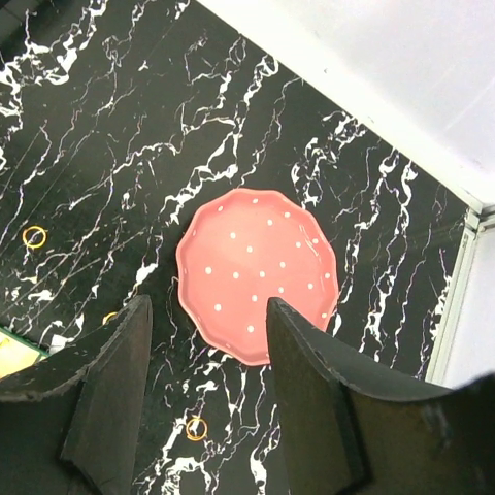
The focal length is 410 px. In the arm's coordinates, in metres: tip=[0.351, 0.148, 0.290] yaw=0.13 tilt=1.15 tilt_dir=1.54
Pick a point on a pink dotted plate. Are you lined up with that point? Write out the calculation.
Pink dotted plate: pixel (251, 248)
Where the gripper would land if lowered vertically: (118, 338)
Offset right in the picture: about 0.141 m
Offset up in the picture: about 0.103 m
Picture right, in the arm's axes = (cos(yaw), sin(yaw)) = (cos(0.13), sin(0.13)) = (0.992, 0.130)
Picture up, in the arm's axes = (-sin(yaw), cos(yaw)) = (-0.130, 0.992)
Move = offset right * picture right + offset up * picture up = 0.141 * (0.992, 0.130) + 0.103 * (-0.130, 0.992) = (0.126, 0.121) m
Target = tip + move = (0.351, 0.148) + (0.126, 0.121) = (0.477, 0.269) m
Distance to move = sqrt(0.126^2 + 0.121^2) = 0.175 m
Lined up (within 0.02 m)? 0.175 >= 0.02, so no
